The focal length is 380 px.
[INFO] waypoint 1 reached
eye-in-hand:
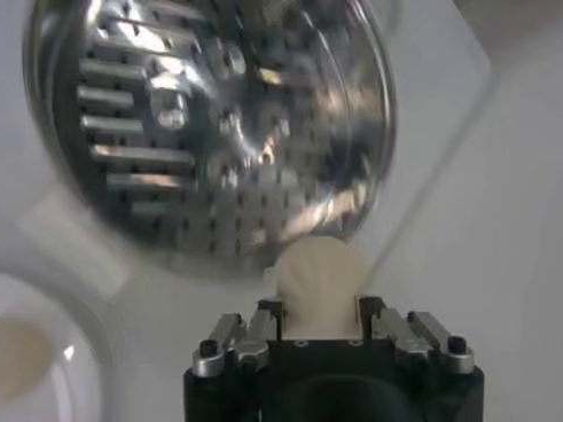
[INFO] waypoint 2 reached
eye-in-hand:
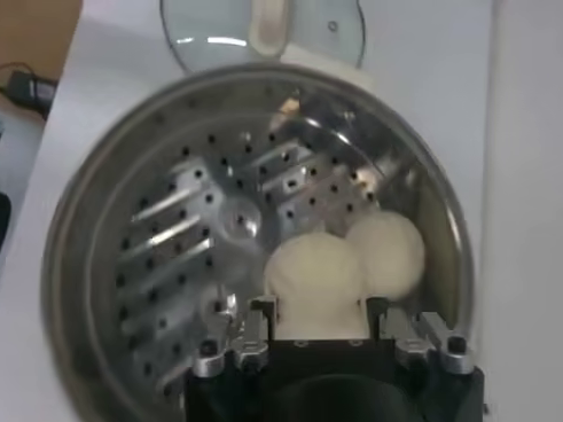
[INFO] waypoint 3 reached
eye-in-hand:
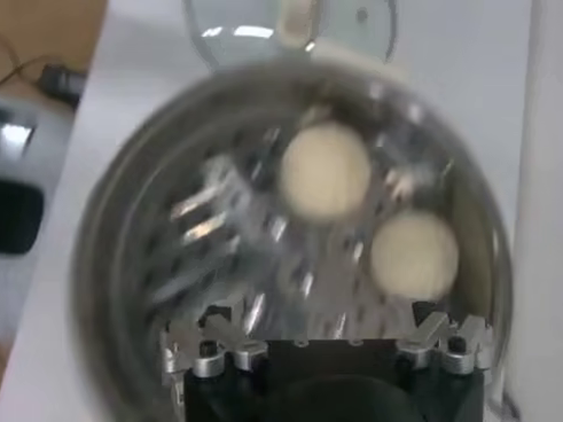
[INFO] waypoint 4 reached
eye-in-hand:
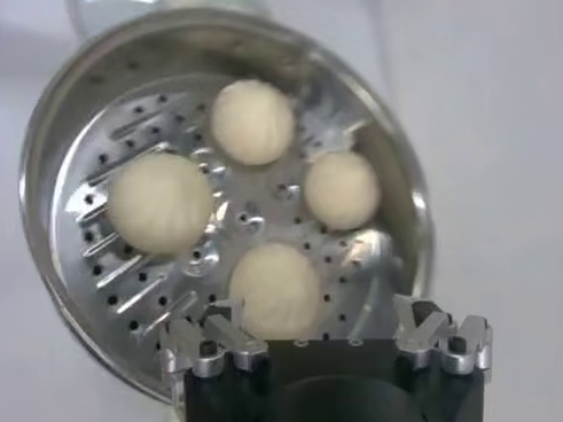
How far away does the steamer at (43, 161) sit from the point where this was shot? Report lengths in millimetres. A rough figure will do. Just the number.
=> 233
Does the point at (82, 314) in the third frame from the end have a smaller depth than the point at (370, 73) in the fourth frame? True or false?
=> true
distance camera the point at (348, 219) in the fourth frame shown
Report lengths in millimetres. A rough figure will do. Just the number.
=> 339
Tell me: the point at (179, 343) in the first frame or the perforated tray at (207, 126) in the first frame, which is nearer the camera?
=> perforated tray at (207, 126) in the first frame
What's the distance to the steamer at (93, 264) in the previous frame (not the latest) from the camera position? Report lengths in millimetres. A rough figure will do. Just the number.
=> 243
